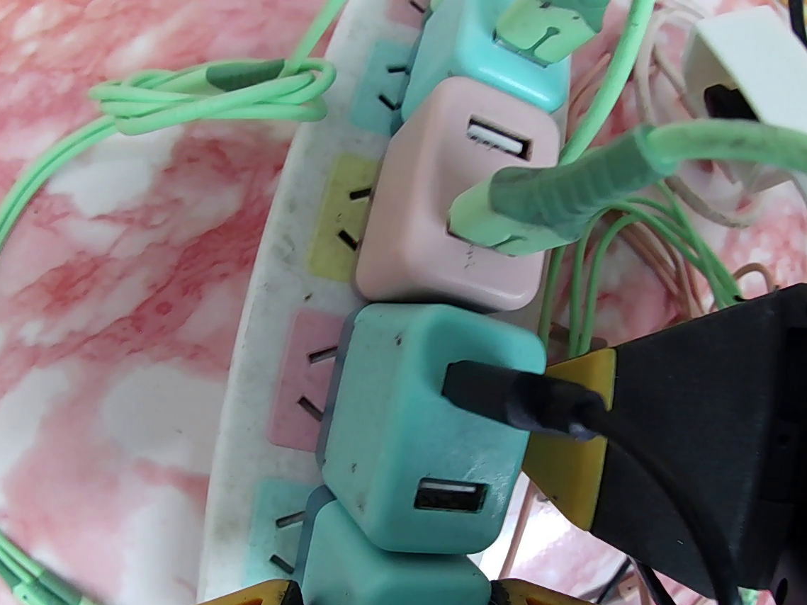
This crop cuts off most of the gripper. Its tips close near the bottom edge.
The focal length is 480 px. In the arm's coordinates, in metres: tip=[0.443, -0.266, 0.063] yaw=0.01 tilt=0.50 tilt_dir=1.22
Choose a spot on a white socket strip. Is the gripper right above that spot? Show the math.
White socket strip: pixel (249, 397)
Spot straight below the gripper: (365, 585)
Error right in the picture ≈ -0.023 m
Error up in the picture ≈ 0.038 m
Picture right, in the arm's axes = (cos(yaw), sin(yaw)) = (cos(0.01), sin(0.01)) = (1.000, 0.010)
Picture up, in the arm's axes = (-sin(yaw), cos(yaw)) = (-0.010, 1.000)
Move = error right * picture right + error up * picture up = -0.023 * (1.000, 0.010) + 0.038 * (-0.010, 1.000) = (-0.023, 0.038) m
Goal = tip + move = (0.443, -0.266) + (-0.023, 0.038) = (0.420, -0.228) m
Distance to move = sqrt((-0.023)^2 + 0.038^2) = 0.044 m
Lined up (within 0.02 m)? 0.044 >= 0.02, so no
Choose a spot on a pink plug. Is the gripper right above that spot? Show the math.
Pink plug: pixel (441, 212)
Spot straight below the gripper: (365, 585)
Error right in the picture ≈ 0.010 m
Error up in the picture ≈ 0.071 m
Picture right, in the arm's axes = (cos(yaw), sin(yaw)) = (cos(0.01), sin(0.01)) = (1.000, 0.010)
Picture up, in the arm's axes = (-sin(yaw), cos(yaw)) = (-0.010, 1.000)
Move = error right * picture right + error up * picture up = 0.010 * (1.000, 0.010) + 0.071 * (-0.010, 1.000) = (0.009, 0.071) m
Goal = tip + move = (0.443, -0.266) + (0.009, 0.071) = (0.452, -0.195) m
Distance to move = sqrt(0.009^2 + 0.071^2) = 0.072 m
Lined up (within 0.02 m)? 0.072 >= 0.02, so no
